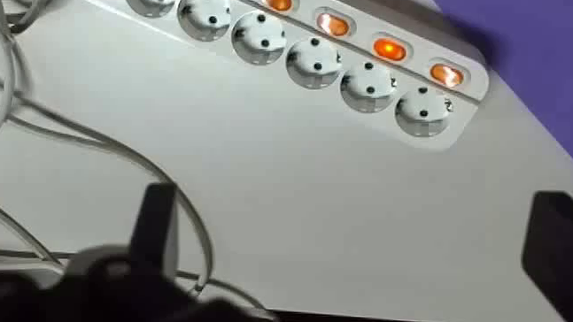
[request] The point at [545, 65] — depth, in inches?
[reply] 18.6
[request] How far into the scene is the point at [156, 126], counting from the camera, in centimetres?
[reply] 55.5
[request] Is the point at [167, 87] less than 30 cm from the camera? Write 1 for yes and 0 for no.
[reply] 0
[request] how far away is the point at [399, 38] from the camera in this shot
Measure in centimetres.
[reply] 44.2
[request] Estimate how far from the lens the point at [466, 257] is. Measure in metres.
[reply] 0.576
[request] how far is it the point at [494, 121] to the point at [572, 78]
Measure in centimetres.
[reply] 6.1
